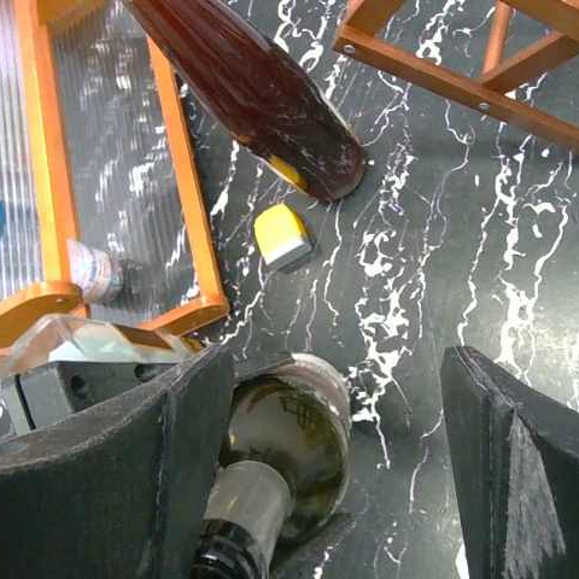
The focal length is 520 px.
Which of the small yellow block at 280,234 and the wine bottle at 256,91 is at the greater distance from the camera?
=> small yellow block
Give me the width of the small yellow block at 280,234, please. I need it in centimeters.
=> 4.6
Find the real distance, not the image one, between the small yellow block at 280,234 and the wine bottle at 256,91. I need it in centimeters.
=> 16.1
